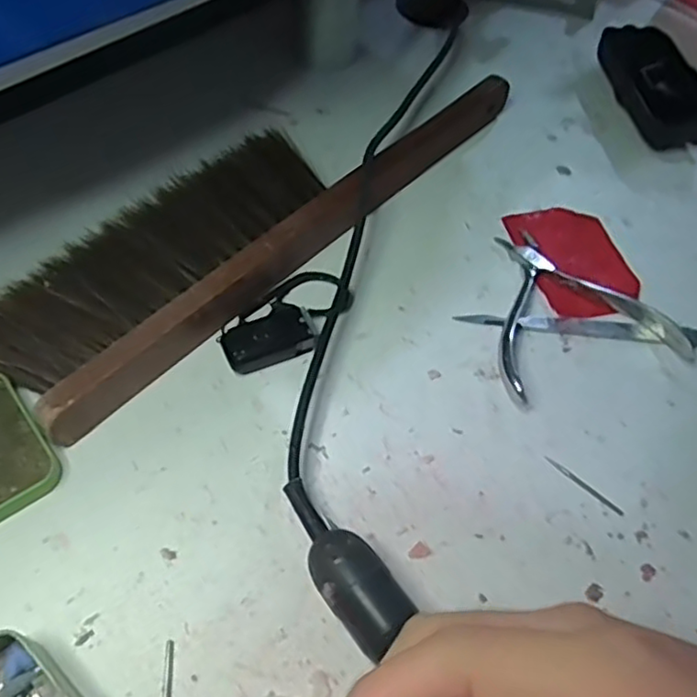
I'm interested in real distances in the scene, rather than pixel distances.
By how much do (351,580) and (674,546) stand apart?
154 millimetres

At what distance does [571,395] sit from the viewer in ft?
1.12

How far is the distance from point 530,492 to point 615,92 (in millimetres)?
319

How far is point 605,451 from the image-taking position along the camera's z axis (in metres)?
0.33

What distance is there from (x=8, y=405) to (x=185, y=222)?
13.3cm

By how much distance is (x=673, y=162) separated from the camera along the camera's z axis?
1.490 feet

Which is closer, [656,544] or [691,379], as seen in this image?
[656,544]

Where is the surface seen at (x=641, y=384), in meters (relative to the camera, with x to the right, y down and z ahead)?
(0.154, 0.019, 0.350)

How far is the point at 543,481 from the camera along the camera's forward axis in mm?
314

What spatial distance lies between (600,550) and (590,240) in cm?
19.4

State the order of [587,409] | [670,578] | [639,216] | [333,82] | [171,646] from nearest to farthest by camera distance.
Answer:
[171,646], [670,578], [587,409], [639,216], [333,82]

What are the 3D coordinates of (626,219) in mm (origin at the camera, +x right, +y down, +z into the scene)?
(176, -81, 423)

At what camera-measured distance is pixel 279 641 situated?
263 millimetres

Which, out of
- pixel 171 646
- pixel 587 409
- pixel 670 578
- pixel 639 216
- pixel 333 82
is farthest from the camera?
pixel 333 82

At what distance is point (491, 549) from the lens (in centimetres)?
29.4

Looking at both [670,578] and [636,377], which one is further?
[636,377]

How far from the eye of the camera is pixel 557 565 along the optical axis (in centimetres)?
29.3

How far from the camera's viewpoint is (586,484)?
1.030 ft

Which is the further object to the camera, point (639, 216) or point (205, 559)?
point (639, 216)

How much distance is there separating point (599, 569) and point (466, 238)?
0.20m

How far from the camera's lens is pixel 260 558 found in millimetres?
281

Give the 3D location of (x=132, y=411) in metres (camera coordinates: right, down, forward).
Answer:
(-0.105, 0.030, 0.314)

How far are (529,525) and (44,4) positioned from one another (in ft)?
0.93
